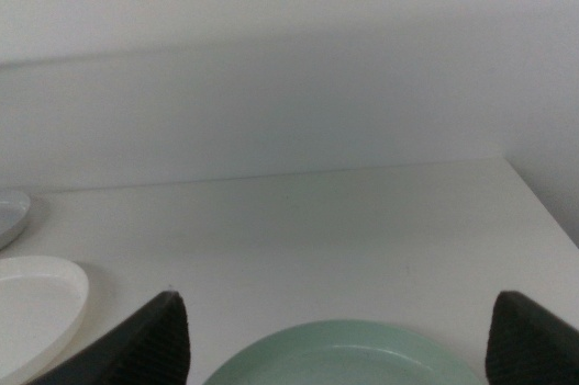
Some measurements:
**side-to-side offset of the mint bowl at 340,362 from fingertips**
Roughly 1.4 cm right for the mint bowl at 340,362.

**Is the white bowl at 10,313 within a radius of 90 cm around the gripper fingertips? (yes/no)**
yes

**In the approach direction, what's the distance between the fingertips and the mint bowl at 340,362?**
Looks like 18.5 cm.

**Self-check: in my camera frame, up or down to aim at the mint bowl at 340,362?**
Down, in the image.

